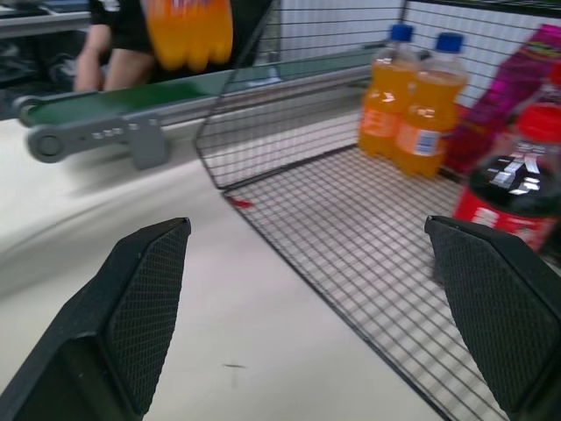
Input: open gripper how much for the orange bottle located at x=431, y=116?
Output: 2.0 in
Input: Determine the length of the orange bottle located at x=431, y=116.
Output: 6.0 in
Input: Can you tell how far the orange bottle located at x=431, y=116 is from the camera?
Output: 15.0 in
